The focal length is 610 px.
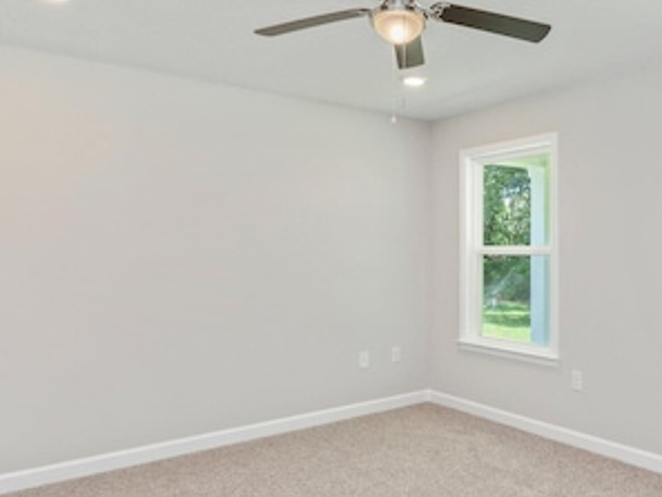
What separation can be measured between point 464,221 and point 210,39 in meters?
2.33

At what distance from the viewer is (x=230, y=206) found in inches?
170

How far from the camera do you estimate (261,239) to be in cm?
443

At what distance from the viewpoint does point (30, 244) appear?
12.4 feet

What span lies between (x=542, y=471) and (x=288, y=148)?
2762 mm

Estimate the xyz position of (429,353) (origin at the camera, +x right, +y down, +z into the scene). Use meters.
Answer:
(0.86, 0.89, 5.13)

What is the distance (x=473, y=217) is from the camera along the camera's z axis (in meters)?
4.82

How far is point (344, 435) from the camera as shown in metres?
4.30

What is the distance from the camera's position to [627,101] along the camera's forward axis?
3442 millimetres

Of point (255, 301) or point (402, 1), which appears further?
point (255, 301)

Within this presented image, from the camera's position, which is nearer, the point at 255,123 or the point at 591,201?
the point at 591,201

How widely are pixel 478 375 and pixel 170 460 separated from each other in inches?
86.4

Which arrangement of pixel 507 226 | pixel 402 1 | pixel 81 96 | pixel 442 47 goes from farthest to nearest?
pixel 507 226 > pixel 81 96 > pixel 442 47 > pixel 402 1

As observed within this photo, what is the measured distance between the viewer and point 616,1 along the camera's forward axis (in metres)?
2.51

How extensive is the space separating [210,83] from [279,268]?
4.26 ft

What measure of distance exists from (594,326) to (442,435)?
4.23 ft

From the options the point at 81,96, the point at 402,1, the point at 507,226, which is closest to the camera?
the point at 402,1

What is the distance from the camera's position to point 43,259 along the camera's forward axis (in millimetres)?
3806

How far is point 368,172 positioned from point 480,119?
962 millimetres

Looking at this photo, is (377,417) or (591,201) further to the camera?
(377,417)

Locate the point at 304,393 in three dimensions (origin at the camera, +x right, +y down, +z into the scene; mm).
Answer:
(-154, 1059, 4576)

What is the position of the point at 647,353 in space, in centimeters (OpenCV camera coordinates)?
(187, 62, 331)

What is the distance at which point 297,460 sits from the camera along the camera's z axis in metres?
3.87
